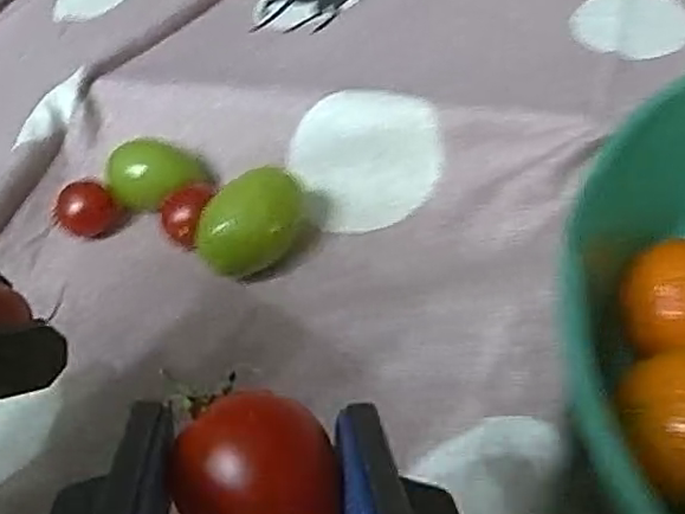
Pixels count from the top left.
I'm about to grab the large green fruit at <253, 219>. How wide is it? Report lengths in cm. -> 4.7 cm
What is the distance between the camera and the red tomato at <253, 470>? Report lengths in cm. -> 10.3 cm
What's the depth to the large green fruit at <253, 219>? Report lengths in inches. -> 11.0 in
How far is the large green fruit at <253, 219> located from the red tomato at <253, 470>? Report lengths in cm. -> 18.1 cm
